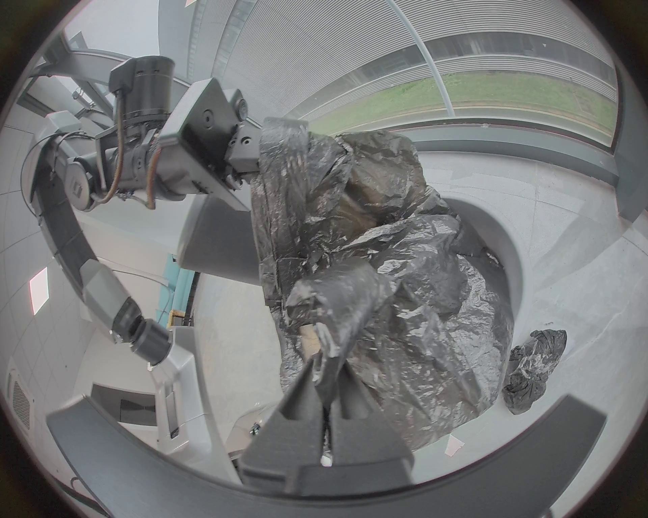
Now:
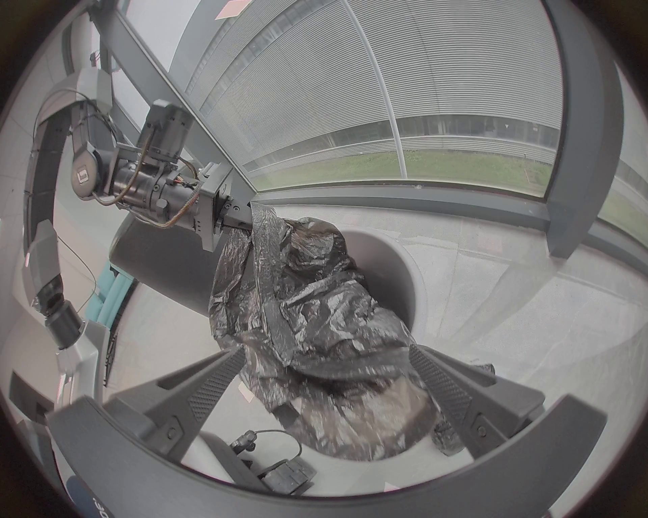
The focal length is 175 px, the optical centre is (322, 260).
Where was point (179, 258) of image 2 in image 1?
[244, 247]
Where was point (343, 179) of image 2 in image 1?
[378, 118]
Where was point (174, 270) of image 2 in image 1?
[243, 259]
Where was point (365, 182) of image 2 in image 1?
[404, 116]
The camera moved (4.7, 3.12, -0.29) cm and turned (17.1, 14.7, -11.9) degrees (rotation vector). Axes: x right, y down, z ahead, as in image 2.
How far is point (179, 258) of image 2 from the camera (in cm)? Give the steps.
In image 1: (244, 247)
Lens distortion: too large to triangulate
Estimated depth: about 29.8 cm
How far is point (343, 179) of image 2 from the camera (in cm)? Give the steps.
In image 1: (378, 118)
Lens distortion: too large to triangulate
Estimated depth: about 66.5 cm
